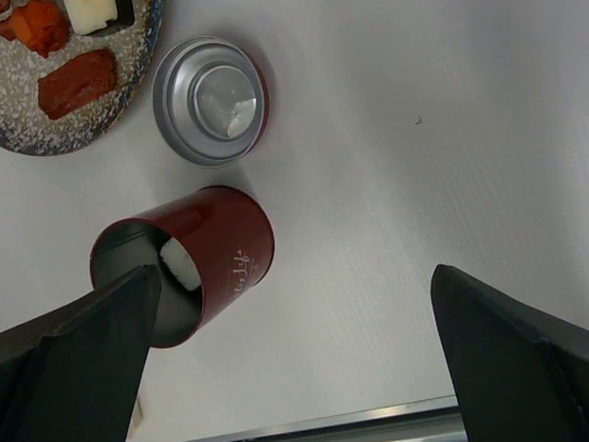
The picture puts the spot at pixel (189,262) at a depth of 36 centimetres.
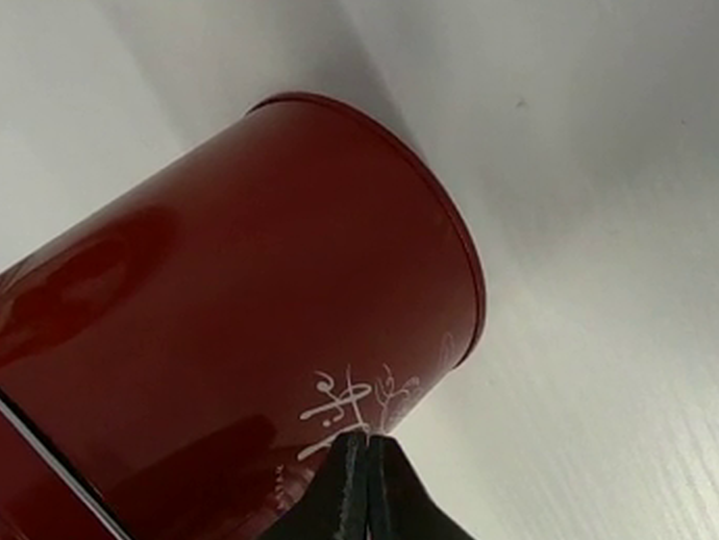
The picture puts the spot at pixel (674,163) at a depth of 14 centimetres.
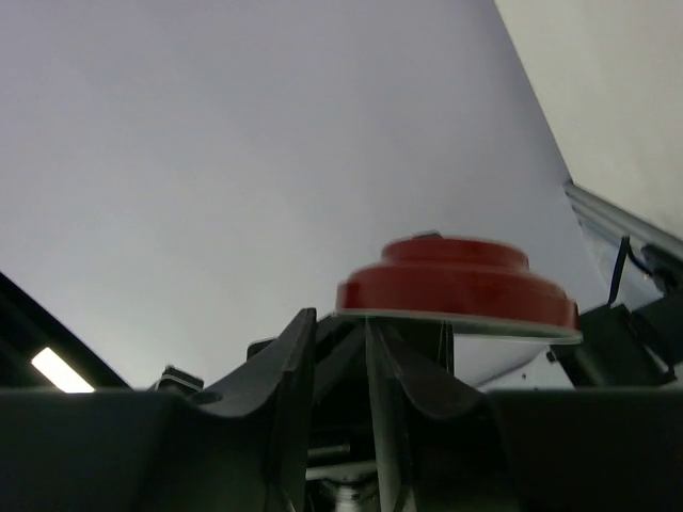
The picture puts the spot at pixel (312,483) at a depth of 26 centimetres.
